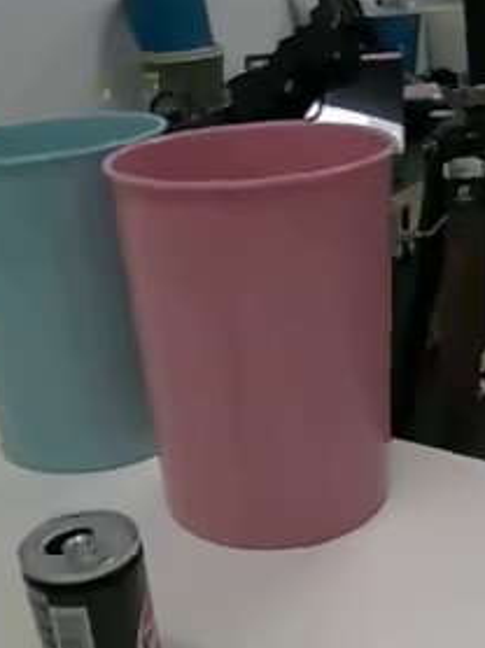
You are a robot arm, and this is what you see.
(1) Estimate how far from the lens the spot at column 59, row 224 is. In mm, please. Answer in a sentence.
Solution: Looking through the camera, the spot at column 59, row 224 is about 582 mm away.
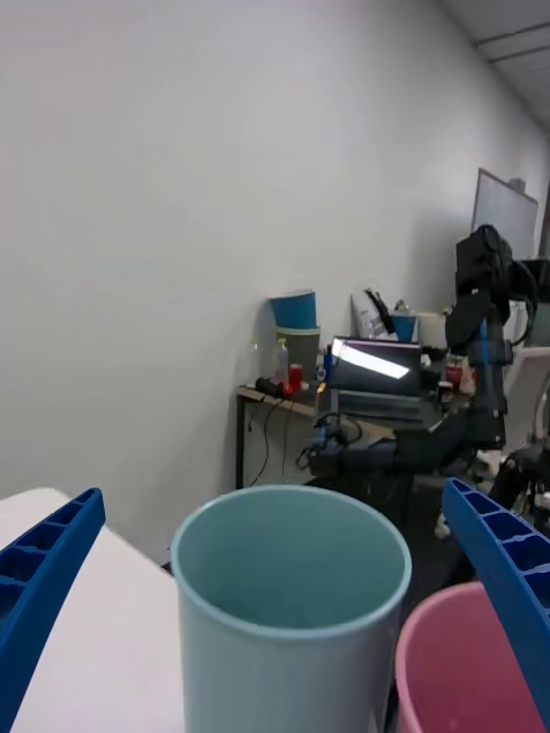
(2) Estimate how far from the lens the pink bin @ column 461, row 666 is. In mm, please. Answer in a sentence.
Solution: Looking through the camera, the pink bin @ column 461, row 666 is about 280 mm away.
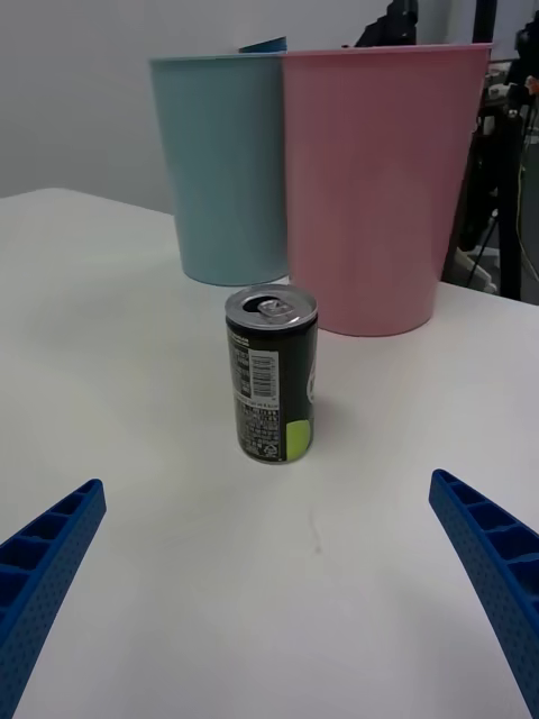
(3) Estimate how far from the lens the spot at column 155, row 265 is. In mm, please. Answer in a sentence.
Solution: Looking through the camera, the spot at column 155, row 265 is about 568 mm away.
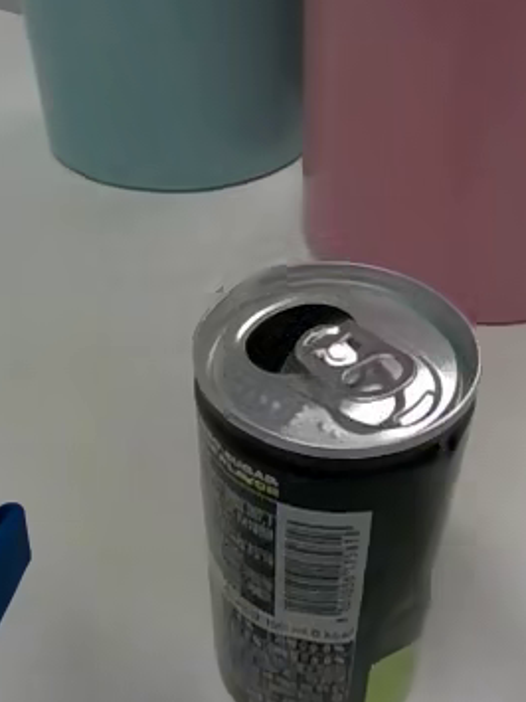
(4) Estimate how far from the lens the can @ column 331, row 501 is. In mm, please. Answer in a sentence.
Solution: Looking through the camera, the can @ column 331, row 501 is about 129 mm away.
